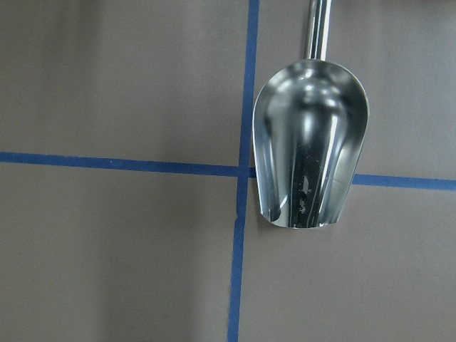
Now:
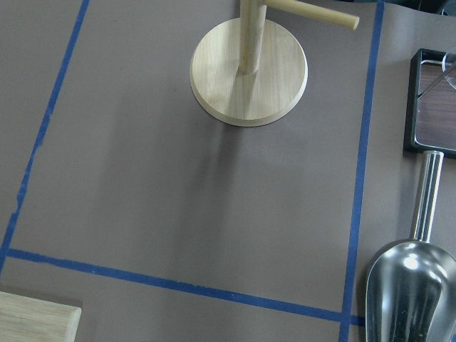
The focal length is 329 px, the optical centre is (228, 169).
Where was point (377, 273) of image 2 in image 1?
[266, 107]
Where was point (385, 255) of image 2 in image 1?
[272, 83]
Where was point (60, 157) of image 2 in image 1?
out of view
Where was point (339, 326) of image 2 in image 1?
[236, 182]
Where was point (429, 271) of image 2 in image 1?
[326, 96]
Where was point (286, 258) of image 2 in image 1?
[171, 113]
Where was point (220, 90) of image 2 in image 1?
out of view
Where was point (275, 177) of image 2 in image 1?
[151, 20]
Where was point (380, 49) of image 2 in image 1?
out of view
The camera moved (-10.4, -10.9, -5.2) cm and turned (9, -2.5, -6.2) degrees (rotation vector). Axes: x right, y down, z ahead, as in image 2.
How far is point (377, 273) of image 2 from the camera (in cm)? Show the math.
Same point in image 1: (266, 107)
Lens distortion: small
With the camera's turn undone = (266, 107) rotated by (-9, 2.5, 6.2) degrees = (284, 164)
Parallax in y = 164 - 273 = -109 px
Pixels from centre = 164 - 169 = -5 px
Depth = (focal length * move down - pixels from centre * move ahead) / parallax = (329 * (-10.9) - (-5) * (-5.2)) / (-109) = (-3586.1 - 26) / (-109) = -3612.1 / (-109) = 33.1 cm
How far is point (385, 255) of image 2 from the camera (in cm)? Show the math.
Same point in image 1: (272, 83)
Lens distortion: small
With the camera's turn undone = (272, 83) rotated by (-9, 2.5, 6.2) degrees = (291, 142)
Parallax in y = 142 - 255 = -113 px
Pixels from centre = 142 - 169 = -27 px
Depth = (focal length * move down - pixels from centre * move ahead) / parallax = (329 * (-10.9) - (-27) * (-5.2)) / (-113) = (-3586.1 - 140.4) / (-113) = -3726.5 / (-113) = 33.0 cm
